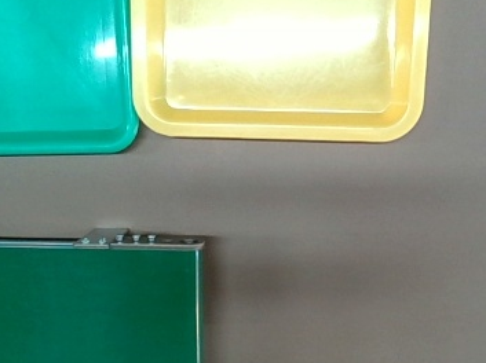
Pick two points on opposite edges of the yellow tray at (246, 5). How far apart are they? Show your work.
Real size ~ 26.2 cm
Edges: (132, 5), (428, 5)
Size in pixels = 428 - 132 = 296 px
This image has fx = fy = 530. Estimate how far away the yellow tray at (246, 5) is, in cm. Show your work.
Distance from the camera = focal length * real size / size in pixels = 530 * 26.2 / 296 = 46.9 cm
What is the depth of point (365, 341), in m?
0.555
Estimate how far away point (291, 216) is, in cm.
53.2
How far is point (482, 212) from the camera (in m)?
0.527
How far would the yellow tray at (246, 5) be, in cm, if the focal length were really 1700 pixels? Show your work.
Distance from the camera = focal length * real size / size in pixels = 1700 * 26.2 / 296 = 150.5 cm
